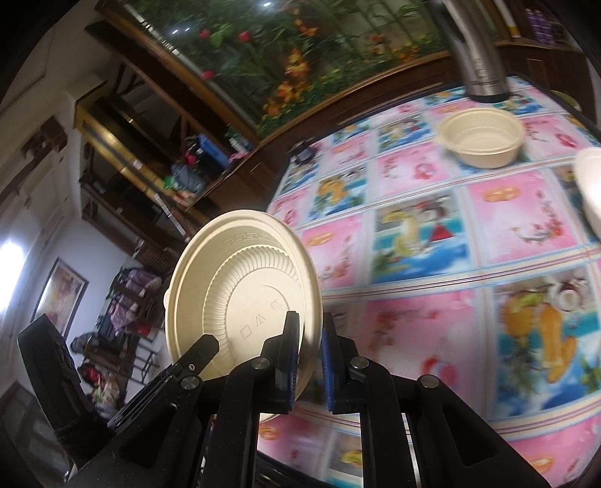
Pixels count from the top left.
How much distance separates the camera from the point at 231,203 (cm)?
175.7 centimeters

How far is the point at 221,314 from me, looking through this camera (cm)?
19.6 centimeters

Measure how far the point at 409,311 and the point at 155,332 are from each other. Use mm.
3701 millimeters

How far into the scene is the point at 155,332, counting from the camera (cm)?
283.3 centimeters

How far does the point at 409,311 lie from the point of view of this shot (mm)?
221 millimeters

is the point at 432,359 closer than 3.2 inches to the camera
No

